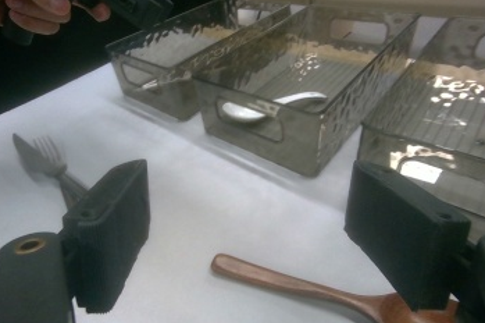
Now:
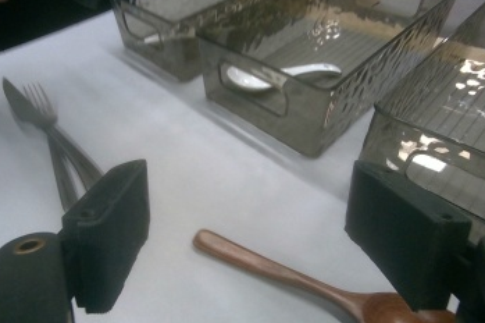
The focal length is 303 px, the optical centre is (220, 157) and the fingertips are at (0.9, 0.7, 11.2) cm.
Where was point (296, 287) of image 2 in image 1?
[314, 298]
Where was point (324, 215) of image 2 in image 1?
[330, 228]
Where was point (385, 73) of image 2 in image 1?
[366, 94]
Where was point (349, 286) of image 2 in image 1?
[364, 290]
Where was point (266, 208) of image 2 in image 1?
[275, 228]
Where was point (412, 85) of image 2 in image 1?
[391, 103]
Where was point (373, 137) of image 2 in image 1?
[364, 151]
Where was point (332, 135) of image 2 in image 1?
[327, 155]
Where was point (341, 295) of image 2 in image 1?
[357, 300]
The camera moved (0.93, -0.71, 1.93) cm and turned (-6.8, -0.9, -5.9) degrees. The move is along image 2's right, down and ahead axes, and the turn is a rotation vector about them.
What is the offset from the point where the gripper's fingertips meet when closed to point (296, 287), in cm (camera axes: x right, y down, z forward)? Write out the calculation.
Match in image 1: (314, 298)
Lens distortion: small
Without the rotation = (314, 298) rotated by (6.8, 0.9, 5.9) degrees = (302, 266)
Parallax in y = 266 - 287 = -21 px
Pixels from centre = 266 - 157 = 109 px
Depth = (focal length × move down - pixels from centre × move ahead) / parallax = (303 × (-0.71) - 109 × 1.93) / (-21) = (-215.13 - 210.37) / (-21) = -425.5 / (-21) = 20.3 cm
Right of the camera = (x - centre x) × depth / focal length = (296 - 220) × 20.3 / 303 = 5.1 cm
Down from the camera = (y - centre y) × depth / focal length = (287 - 157) × 20.3 / 303 = 8.7 cm
Offset = (right, down, depth) - fingertips = (5.1, 8.7, 20.3) - (0.9, 0.7, 11.2) = (4.2, 8.0, 9.1) cm
Between the fingers? no
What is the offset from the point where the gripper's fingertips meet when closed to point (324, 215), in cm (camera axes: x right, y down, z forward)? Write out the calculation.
Match in image 1: (330, 228)
Lens distortion: small
Without the rotation = (330, 228) rotated by (6.8, 0.9, 5.9) degrees = (327, 202)
Parallax in y = 202 - 215 = -13 px
Pixels from centre = 202 - 157 = 45 px
Depth = (focal length × move down - pixels from centre × move ahead) / parallax = (303 × (-0.71) - 45 × 1.93) / (-13) = (-215.13 - 86.85) / (-13) = -301.98 / (-13) = 23.2 cm
Right of the camera = (x - centre x) × depth / focal length = (324 - 220) × 23.2 / 303 = 8.0 cm
Down from the camera = (y - centre y) × depth / focal length = (215 - 157) × 23.2 / 303 = 4.4 cm
Offset = (right, down, depth) - fingertips = (8.0, 4.4, 23.2) - (0.9, 0.7, 11.2) = (7.1, 3.7, 12.0) cm
Between the fingers? no
